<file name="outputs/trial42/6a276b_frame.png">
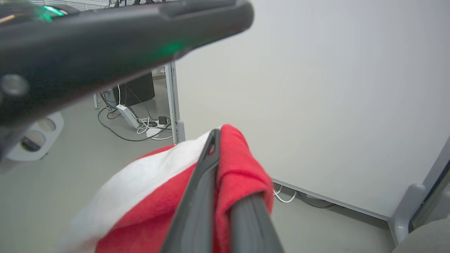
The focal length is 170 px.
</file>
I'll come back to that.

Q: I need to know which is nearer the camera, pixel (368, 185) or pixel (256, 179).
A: Pixel (256, 179).
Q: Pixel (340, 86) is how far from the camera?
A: 51.5cm.
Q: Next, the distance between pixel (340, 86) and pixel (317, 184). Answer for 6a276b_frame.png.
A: 38.1cm.
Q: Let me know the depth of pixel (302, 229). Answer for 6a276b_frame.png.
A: 62.9cm.
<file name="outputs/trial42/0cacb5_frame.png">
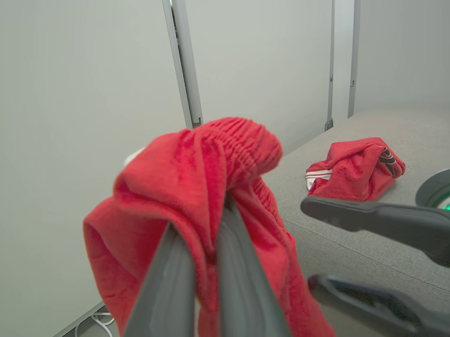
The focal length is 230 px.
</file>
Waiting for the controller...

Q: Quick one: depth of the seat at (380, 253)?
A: 39.4cm.
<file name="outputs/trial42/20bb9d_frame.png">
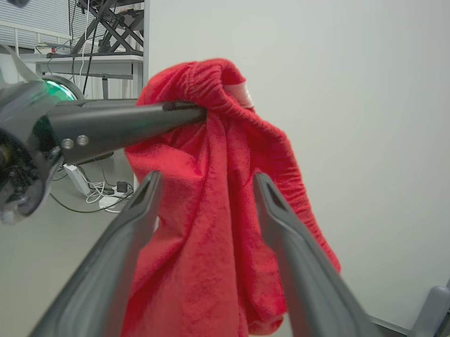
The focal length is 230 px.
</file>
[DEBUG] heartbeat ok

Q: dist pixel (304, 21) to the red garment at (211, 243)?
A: 64.3cm.
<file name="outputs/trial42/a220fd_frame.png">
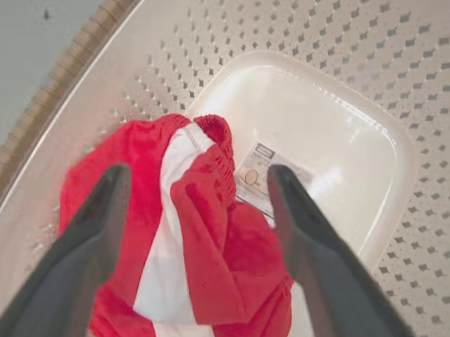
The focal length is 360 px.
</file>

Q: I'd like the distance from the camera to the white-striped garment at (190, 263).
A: 19.2cm.
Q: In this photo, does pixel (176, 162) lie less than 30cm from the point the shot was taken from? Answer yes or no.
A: Yes.
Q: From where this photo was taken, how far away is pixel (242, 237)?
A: 22.1cm.
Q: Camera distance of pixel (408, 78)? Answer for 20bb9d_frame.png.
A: 51.4cm.
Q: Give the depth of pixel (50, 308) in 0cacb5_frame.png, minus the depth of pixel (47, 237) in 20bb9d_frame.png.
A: -36.1cm.
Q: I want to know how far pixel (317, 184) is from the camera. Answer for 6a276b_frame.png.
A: 66.4cm.
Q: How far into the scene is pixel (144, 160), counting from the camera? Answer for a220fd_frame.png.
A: 21.0cm.
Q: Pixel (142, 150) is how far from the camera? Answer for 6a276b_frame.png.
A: 109.0cm.
